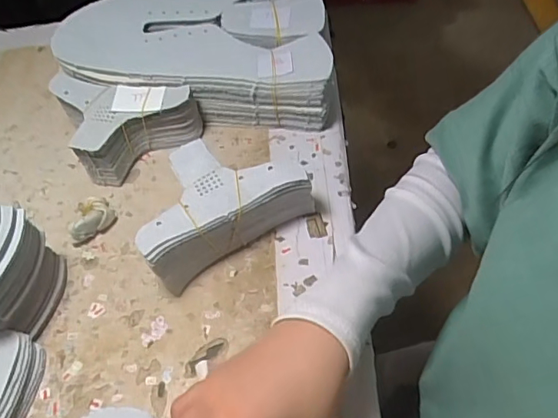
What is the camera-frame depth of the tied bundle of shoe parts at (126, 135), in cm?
45.0
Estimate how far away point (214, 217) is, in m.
0.367
